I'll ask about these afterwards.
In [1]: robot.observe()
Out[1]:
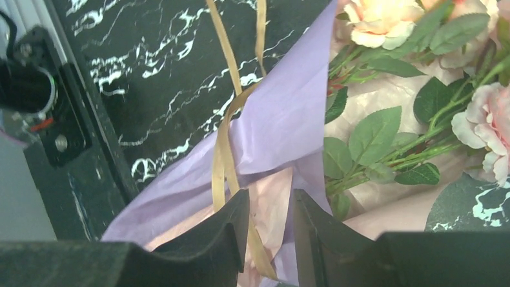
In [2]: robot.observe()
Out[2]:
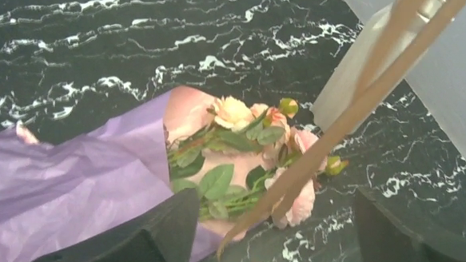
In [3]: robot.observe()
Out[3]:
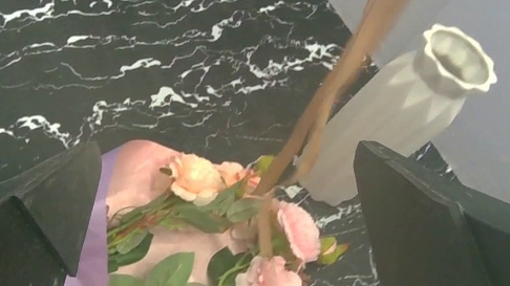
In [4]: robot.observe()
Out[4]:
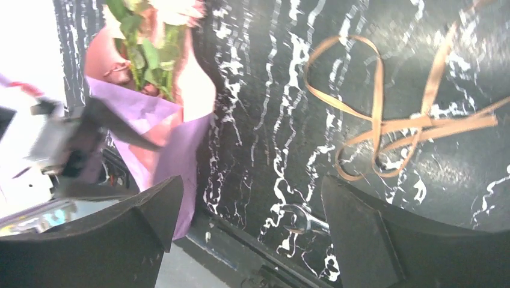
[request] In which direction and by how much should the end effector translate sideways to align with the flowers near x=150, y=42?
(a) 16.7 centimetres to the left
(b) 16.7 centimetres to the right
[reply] (a) 16.7 centimetres to the left
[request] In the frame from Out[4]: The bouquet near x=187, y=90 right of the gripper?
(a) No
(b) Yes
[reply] (a) No
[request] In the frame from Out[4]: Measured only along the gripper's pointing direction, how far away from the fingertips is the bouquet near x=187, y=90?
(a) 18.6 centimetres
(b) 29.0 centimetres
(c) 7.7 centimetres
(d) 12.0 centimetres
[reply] (b) 29.0 centimetres
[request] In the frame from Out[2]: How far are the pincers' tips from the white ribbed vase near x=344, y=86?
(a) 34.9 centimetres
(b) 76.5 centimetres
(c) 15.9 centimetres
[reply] (a) 34.9 centimetres
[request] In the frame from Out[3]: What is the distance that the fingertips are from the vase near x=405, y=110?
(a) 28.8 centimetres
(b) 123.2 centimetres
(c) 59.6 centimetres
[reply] (a) 28.8 centimetres
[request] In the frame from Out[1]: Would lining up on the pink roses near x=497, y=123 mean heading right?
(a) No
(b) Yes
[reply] (b) Yes
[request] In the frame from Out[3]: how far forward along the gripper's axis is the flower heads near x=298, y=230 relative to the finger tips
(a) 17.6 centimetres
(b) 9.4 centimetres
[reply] (b) 9.4 centimetres
